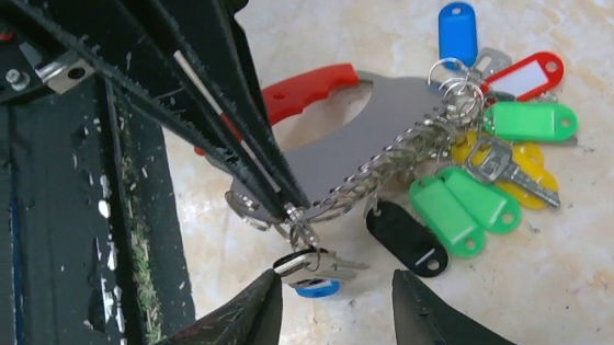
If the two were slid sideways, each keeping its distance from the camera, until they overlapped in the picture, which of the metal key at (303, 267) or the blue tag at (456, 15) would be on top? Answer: the metal key
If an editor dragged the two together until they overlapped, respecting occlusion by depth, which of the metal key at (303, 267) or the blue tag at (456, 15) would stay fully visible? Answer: the metal key
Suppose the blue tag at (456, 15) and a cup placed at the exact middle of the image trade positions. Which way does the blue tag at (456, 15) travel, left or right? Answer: left
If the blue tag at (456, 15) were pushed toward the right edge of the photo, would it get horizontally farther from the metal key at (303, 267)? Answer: yes
